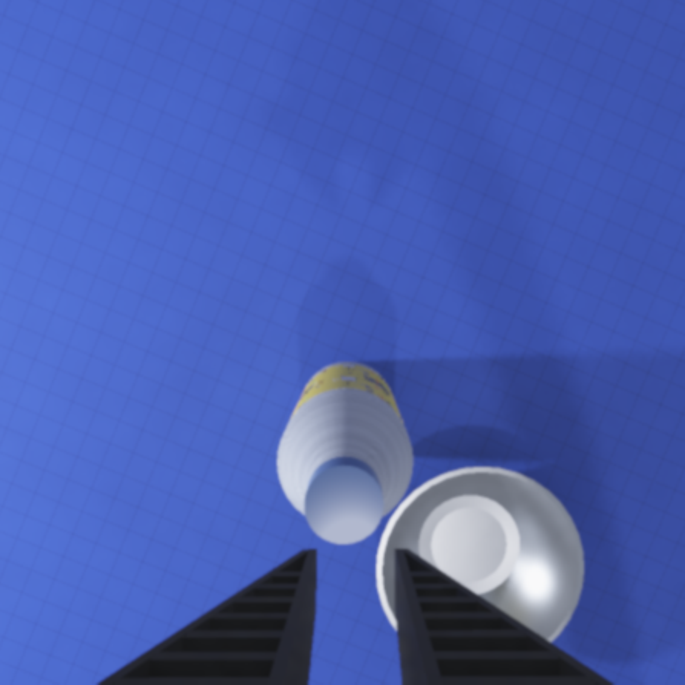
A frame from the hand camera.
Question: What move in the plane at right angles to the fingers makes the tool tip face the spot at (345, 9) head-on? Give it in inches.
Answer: 0.3 to the left, then 10.3 up

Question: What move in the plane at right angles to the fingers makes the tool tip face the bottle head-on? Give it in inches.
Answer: 0.2 to the left, then 0.4 up

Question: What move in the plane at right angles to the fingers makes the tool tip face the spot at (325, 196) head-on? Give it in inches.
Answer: 0.8 to the left, then 5.4 up

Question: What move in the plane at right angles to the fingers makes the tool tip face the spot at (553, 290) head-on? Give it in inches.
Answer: 5.3 to the right, then 3.0 up

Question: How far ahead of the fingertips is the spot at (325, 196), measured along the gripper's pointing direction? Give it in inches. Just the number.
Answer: 10.7

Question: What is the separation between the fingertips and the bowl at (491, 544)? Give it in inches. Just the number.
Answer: 12.1

